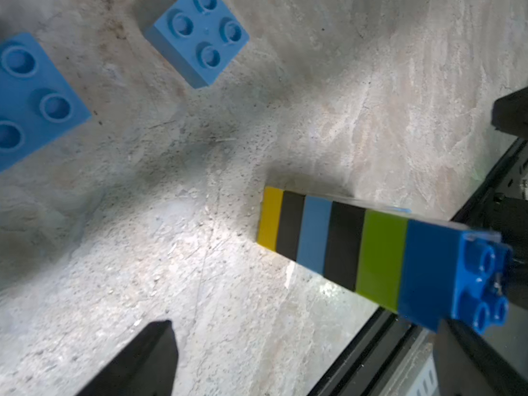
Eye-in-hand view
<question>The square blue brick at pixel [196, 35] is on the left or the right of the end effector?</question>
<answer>Left.</answer>
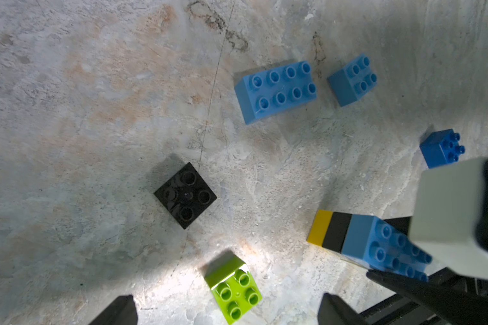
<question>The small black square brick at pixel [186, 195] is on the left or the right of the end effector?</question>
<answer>Left.</answer>
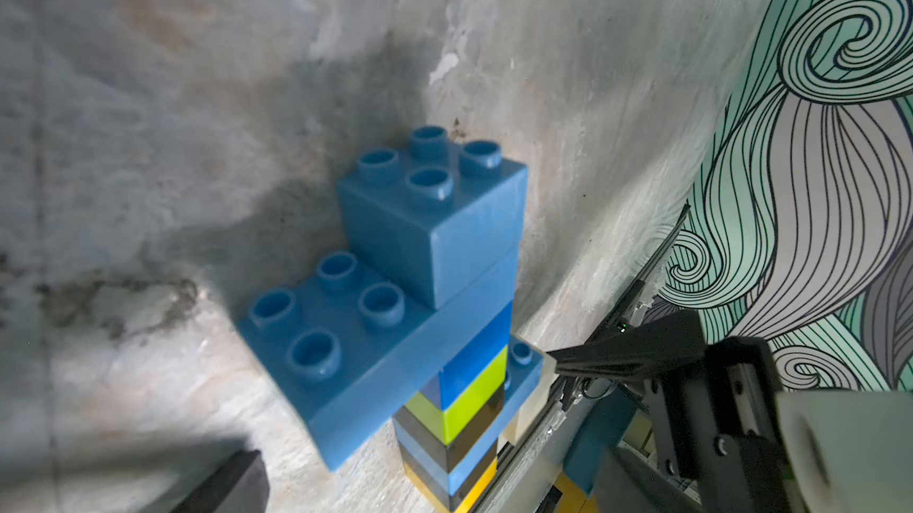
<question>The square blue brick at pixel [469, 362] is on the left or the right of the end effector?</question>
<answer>Right.</answer>
